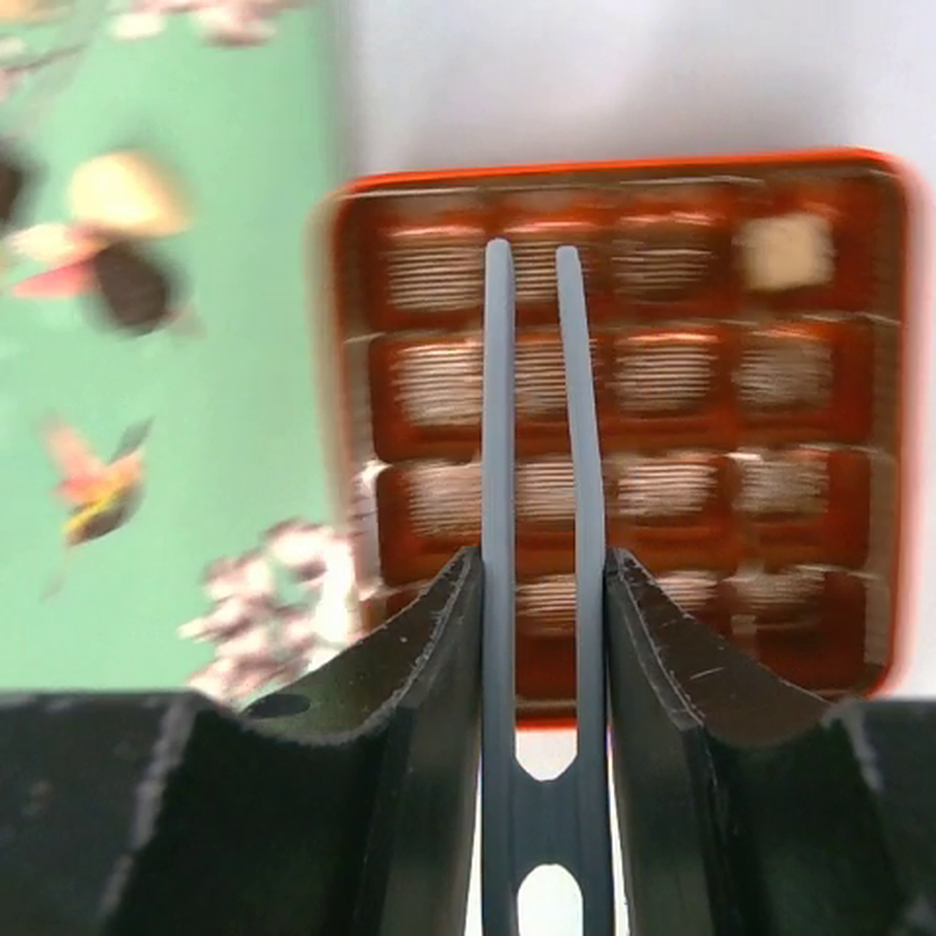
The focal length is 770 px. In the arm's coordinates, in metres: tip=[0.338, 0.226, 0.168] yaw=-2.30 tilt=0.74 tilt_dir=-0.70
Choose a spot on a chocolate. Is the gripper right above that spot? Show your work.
Chocolate: pixel (133, 283)
Spot straight below the gripper: (557, 470)
Gap right in the image ≈ -0.150 m
Gap up in the image ≈ 0.066 m
Image right, in the arm's axes = (cos(yaw), sin(yaw)) = (cos(-2.30), sin(-2.30)) = (-0.666, -0.746)
Image up, in the arm's axes = (-sin(yaw), cos(yaw)) = (0.746, -0.666)
Move = gap right × image right + gap up × image up = -0.150 × (-0.666, -0.746) + 0.066 × (0.746, -0.666) = (0.149, 0.068) m
Target = tip + move = (0.338, 0.226) + (0.149, 0.068) = (0.487, 0.294) m
Length of the move = √(0.149² + 0.068²) = 0.164 m
Lined up (within 0.02 m)? 0.164 ≥ 0.02, so no
